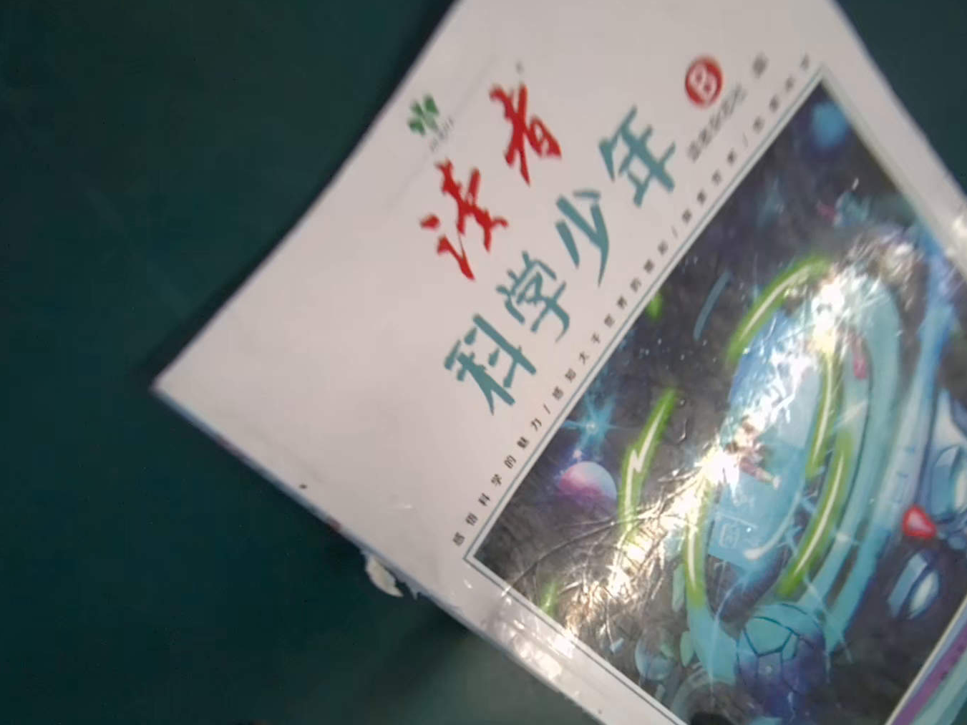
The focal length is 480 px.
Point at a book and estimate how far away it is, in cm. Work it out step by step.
Position in the image: (645, 351)
Edges: (492, 641), (897, 101)
Size in pixels = √((897 − 492)² + (641 − 101)²) = 675 px
Physical size ≈ 19.5 cm
Depth = focal length × physical size / size in pixels = 480 × 19.5 / 675 = 13.9 cm
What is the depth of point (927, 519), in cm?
16.3
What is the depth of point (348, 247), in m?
0.119
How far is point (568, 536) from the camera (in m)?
0.137
